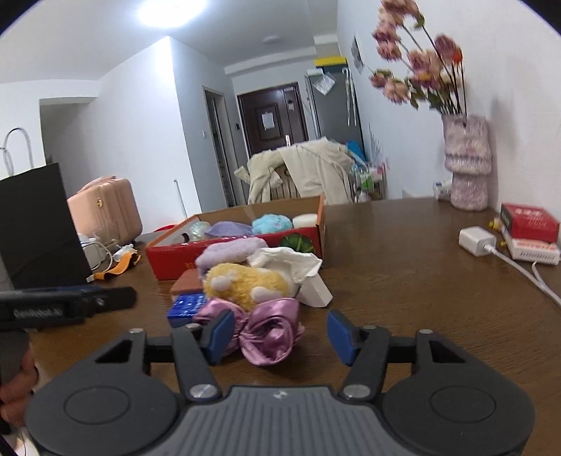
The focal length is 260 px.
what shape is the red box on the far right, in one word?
rectangular
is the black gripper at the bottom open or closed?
looks open
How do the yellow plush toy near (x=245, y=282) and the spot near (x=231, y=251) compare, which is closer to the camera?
yellow plush toy
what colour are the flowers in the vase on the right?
dusty pink
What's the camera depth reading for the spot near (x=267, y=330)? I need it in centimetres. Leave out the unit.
22.1
